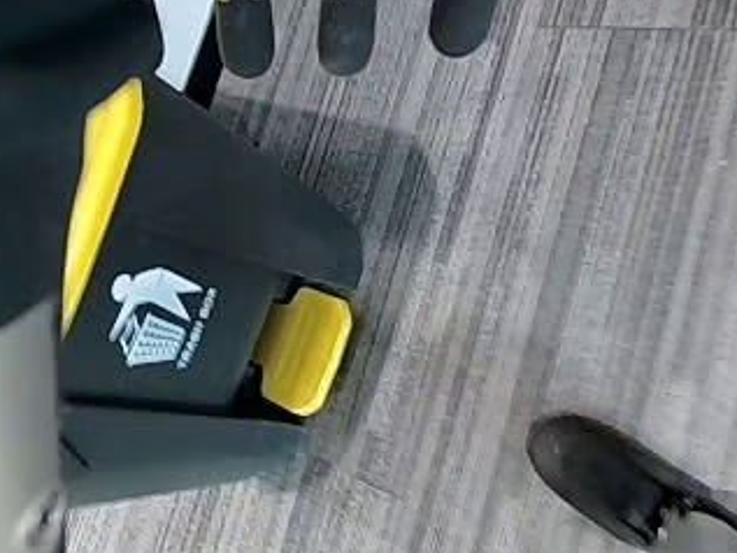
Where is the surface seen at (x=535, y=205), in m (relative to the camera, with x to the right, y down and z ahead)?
(0.142, -0.064, 0.675)

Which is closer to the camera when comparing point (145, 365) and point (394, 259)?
point (145, 365)

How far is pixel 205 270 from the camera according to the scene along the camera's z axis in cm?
49.6

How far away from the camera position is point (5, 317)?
2.41 inches

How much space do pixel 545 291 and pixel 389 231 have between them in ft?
0.48

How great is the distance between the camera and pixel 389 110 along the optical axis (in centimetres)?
74.4

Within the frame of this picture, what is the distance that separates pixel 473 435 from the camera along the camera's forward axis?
0.66m

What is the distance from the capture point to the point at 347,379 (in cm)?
70.5

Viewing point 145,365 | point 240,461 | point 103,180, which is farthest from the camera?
point 240,461

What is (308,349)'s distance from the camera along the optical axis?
2.221ft

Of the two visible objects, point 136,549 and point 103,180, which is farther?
point 136,549

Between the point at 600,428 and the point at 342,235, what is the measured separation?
0.26 meters

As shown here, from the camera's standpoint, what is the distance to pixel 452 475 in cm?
65.9

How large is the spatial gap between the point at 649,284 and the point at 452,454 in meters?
0.21

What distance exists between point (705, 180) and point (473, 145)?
18.2 centimetres

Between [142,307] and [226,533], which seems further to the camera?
[226,533]

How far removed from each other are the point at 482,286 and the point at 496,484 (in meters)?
0.16

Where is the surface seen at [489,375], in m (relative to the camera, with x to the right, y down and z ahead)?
(0.099, 0.082, 0.663)

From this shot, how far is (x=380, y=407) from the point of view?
68.9 centimetres

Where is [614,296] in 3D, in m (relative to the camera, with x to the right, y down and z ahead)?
(0.192, 0.013, 0.642)

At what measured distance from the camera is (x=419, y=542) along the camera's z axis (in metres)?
0.66

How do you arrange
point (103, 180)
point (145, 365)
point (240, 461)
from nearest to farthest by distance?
point (103, 180), point (145, 365), point (240, 461)

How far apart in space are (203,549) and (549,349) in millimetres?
379
